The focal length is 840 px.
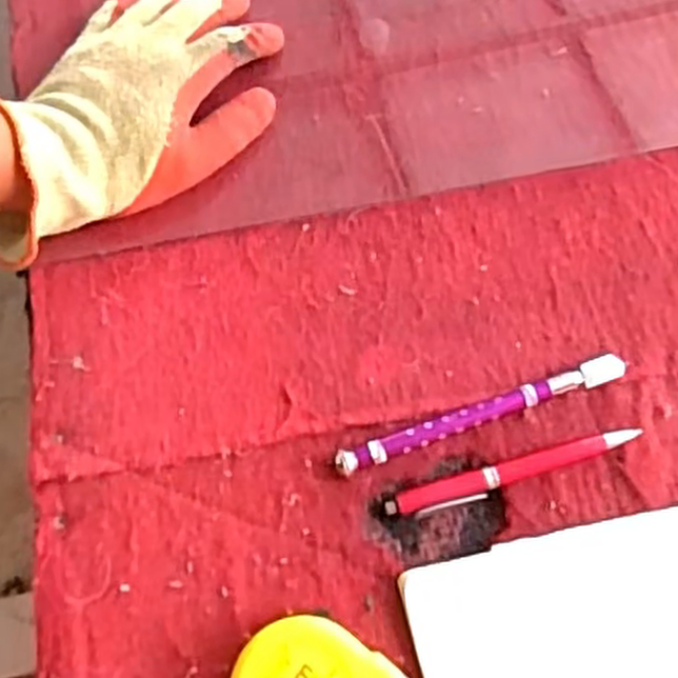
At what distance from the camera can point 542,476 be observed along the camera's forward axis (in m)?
0.468

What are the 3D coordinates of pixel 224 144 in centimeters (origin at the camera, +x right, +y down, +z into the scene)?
(-7.1, -12.0, 50.7)

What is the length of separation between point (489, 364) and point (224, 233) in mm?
174

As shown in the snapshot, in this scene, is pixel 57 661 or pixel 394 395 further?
pixel 394 395

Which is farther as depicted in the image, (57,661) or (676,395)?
(676,395)

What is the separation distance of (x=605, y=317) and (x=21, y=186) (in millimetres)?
339

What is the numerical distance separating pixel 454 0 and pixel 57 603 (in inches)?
18.11

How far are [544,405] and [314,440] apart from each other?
0.427ft

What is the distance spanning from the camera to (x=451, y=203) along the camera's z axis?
0.524 meters

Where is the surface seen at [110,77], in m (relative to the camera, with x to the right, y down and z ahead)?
(-0.134, -0.153, 0.473)

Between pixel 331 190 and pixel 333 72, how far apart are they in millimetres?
91

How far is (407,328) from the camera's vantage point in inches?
19.52

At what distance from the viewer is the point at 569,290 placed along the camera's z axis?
0.513 m

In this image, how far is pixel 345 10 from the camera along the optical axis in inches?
22.66

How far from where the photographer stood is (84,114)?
465mm

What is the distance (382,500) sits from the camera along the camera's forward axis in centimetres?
46.2

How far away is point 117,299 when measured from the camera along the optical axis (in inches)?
19.25

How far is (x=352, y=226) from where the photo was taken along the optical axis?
51.5 centimetres

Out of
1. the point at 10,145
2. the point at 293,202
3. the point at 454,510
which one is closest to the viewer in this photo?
the point at 10,145

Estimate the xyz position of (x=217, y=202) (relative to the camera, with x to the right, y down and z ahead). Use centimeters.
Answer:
(-7.6, -8.5, 51.4)

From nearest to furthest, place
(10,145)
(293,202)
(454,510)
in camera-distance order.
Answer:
(10,145) → (454,510) → (293,202)

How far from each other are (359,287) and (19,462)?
3.126 feet

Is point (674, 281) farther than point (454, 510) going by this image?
Yes
